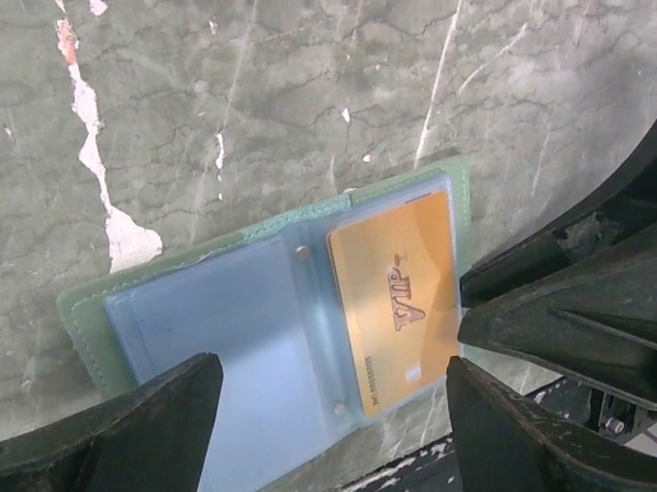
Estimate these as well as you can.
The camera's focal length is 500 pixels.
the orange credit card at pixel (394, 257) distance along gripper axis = 2.3 in
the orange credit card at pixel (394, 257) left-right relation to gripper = right
